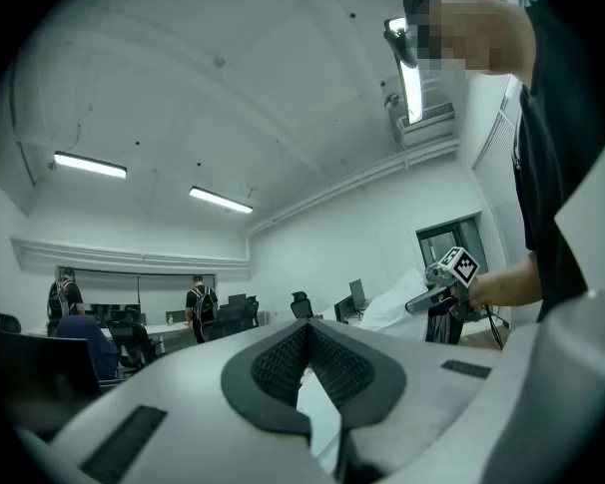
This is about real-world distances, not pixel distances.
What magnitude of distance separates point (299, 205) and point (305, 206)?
0.481 ft

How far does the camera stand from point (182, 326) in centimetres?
216.1

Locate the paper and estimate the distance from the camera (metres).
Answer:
(393, 305), 0.310 metres

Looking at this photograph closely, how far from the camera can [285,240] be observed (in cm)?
373.9

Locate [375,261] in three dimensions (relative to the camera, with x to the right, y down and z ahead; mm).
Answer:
(1264, 342, 2421)

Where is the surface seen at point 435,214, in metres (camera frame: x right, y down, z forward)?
(2.149, -0.471, 1.936)

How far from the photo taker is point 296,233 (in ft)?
11.702

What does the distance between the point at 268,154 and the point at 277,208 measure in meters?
1.699

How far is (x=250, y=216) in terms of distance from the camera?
413.1cm

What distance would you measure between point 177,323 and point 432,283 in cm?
378.7

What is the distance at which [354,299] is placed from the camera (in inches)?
71.22

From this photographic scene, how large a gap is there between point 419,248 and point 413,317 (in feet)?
7.774

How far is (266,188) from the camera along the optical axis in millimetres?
3210

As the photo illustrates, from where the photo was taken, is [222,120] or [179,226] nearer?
[222,120]

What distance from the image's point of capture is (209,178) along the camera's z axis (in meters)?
2.585

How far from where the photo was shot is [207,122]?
5.291ft

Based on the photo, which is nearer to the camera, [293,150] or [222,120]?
[222,120]

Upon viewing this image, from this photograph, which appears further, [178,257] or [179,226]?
[179,226]
